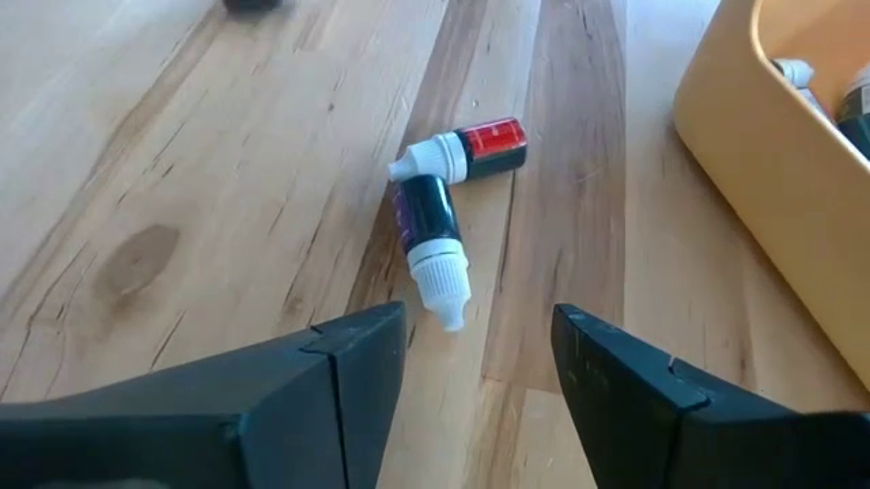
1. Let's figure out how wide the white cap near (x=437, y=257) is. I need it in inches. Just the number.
0.6
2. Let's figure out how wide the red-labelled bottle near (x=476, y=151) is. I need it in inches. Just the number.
0.7
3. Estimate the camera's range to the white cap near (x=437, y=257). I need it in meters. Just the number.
0.129
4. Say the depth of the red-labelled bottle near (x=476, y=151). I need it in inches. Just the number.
5.9
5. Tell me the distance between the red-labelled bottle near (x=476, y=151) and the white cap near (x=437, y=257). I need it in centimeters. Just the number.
4.3
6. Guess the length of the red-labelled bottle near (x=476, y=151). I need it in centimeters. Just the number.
4.9
